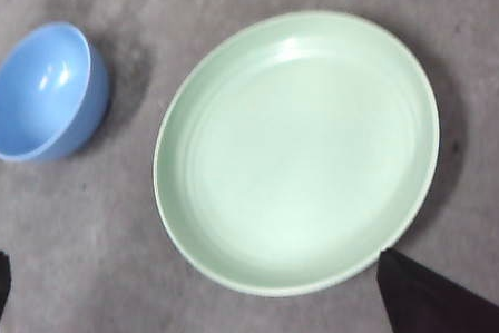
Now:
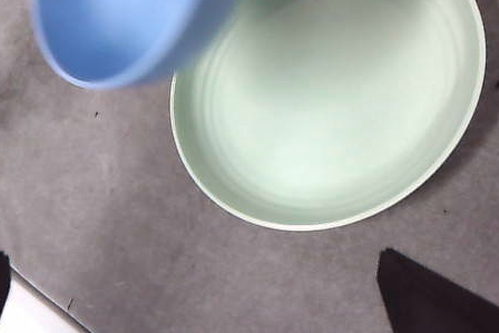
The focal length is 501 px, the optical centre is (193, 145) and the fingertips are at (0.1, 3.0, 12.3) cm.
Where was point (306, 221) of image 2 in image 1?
[289, 284]
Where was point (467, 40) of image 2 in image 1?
[422, 109]
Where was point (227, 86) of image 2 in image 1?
[208, 156]
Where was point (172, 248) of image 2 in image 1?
[161, 317]
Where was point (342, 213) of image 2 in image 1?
[322, 274]
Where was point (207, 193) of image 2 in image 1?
[192, 261]
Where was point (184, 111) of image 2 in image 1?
[167, 182]
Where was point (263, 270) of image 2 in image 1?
out of view
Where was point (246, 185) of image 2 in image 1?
[230, 252]
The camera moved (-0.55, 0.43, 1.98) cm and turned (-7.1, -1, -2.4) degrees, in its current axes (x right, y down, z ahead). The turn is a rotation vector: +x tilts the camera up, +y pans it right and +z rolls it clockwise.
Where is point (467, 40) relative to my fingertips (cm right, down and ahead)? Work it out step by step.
Match in image 1: (422, 109)
Lens distortion: small
Without the rotation = (422, 109) rotated by (7.1, 1, 2.4) degrees = (439, 55)
Disparity in x = 439 - 467 = -28 px
Pixels from centre = 439 - 193 = 246 px
Depth = (focal length * move right - pixels from centre * move ahead) / disparity = (501 * (-0.55) - 246 * 1.98) / (-28) = (-275.55 - 487.08) / (-28) = -762.63 / (-28) = 27.2 cm
Right of the camera ~ 14.7 cm
Down from the camera ~ -5.7 cm
Offset = (right, down, depth) - fingertips = (14.7, -5.7, 27.2) - (0.1, 3.0, 12.3) = (14.6, -8.7, 14.9) cm
Would closing now pinch that exact spot? no
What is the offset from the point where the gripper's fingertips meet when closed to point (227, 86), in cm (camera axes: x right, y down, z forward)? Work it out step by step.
Match in image 1: (208, 156)
Lens distortion: small
Without the rotation = (208, 156) rotated by (7.1, 1, 2.4) degrees = (218, 95)
Disparity in x = 218 - 227 = -9 px, too small to triangulate
Depth by eye ~ 36.2 cm
Right of the camera = (x - centre x) * depth / focal length = (227 - 193) * 36.2 / 501 = 2.5 cm
Down from the camera = (y - centre y) * depth / focal length = (86 - 145) * 36.2 / 501 = -4.3 cm
Offset = (right, down, depth) - fingertips = (2.5, -4.3, 36.2) - (0.1, 3.0, 12.3) = (2.4, -7.3, 23.9) cm
Would closing now pinch that exact spot? no
